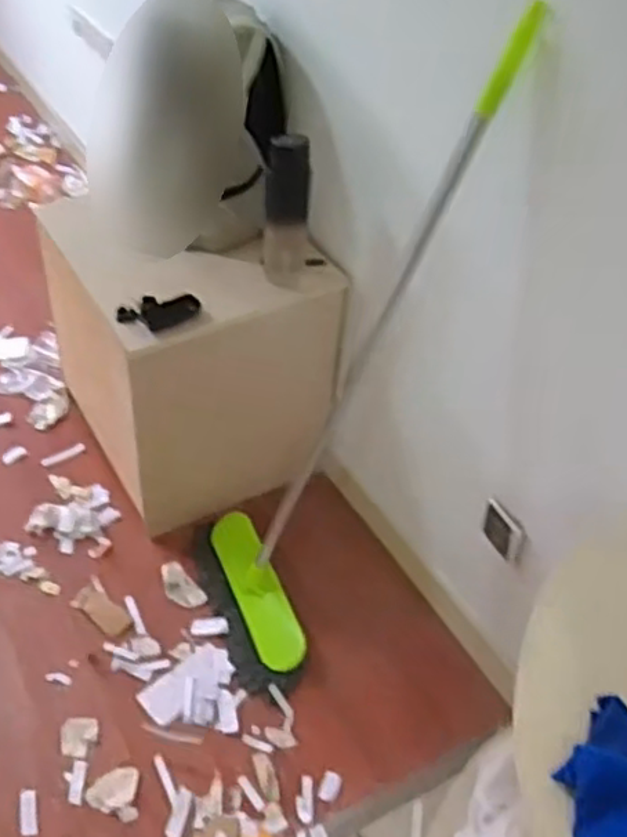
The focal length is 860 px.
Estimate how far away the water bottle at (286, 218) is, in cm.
155.8
